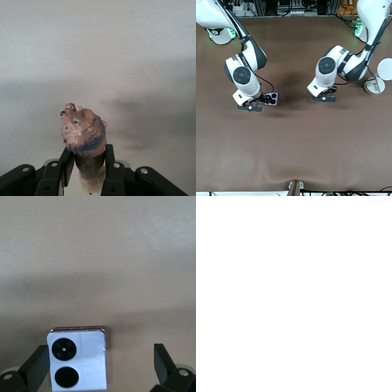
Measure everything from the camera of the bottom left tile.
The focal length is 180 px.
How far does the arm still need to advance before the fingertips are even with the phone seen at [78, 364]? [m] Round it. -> Approximately 0.06 m.
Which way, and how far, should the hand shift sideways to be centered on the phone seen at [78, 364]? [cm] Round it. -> Something like 3 cm left.
